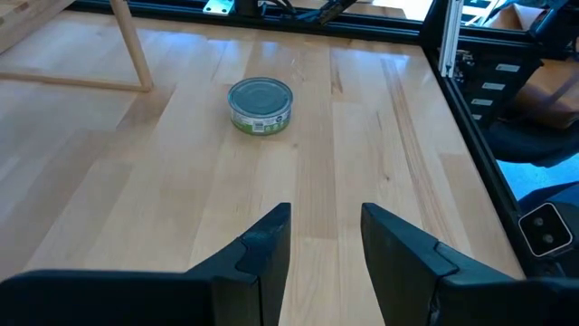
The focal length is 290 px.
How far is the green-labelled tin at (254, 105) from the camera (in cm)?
36.7
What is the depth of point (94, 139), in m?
0.353
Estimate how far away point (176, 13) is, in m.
0.556
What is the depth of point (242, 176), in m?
0.336
